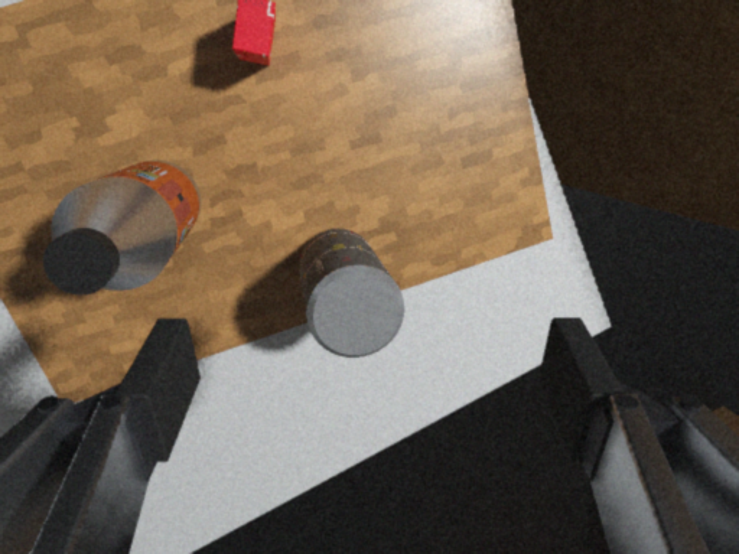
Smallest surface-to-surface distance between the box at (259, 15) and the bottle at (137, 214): 9 cm
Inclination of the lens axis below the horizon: 70°
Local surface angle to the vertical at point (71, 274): 90°
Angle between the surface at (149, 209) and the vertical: 26°
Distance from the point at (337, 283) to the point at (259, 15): 17 cm
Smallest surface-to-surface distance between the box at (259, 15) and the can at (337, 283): 14 cm
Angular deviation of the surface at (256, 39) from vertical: 90°
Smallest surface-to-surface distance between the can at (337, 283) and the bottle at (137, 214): 9 cm
